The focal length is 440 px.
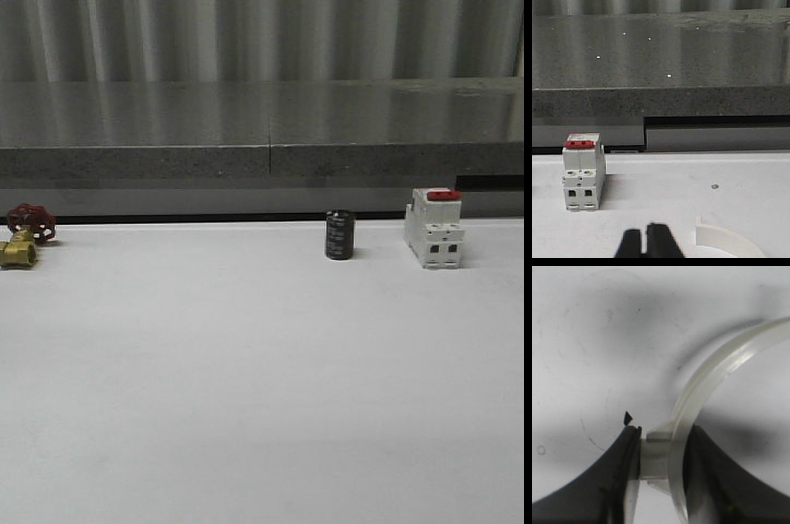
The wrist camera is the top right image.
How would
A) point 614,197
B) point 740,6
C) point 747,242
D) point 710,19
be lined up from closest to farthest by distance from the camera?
point 747,242, point 614,197, point 710,19, point 740,6

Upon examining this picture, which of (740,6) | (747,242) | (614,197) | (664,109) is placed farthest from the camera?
(740,6)

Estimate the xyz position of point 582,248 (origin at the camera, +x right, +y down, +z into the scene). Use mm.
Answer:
(-75, 114, 414)

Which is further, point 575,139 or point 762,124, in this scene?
point 762,124

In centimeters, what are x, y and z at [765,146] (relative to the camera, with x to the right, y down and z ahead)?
(14.3, 2.4, 60.7)

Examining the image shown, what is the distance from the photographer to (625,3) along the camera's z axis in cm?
108.9

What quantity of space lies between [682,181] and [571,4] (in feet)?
2.359

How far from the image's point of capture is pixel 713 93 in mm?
555

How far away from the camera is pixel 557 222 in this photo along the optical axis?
452mm

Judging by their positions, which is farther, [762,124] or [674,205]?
[762,124]

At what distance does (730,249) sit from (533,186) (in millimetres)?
251

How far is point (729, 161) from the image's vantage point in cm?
56.9

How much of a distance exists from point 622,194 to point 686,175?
3.38 inches

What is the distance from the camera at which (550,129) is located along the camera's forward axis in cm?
58.1

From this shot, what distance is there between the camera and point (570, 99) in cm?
55.5

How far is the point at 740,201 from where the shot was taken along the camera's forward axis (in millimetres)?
485

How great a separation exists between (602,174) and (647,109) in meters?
0.110

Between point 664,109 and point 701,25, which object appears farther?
point 701,25

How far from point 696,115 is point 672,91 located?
4.7cm

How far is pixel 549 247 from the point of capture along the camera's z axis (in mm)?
415

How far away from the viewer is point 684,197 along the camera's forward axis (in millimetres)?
494

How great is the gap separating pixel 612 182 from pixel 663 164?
7.7 centimetres

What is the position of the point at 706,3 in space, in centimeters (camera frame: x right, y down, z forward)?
(11.3, -31.3, 110.8)
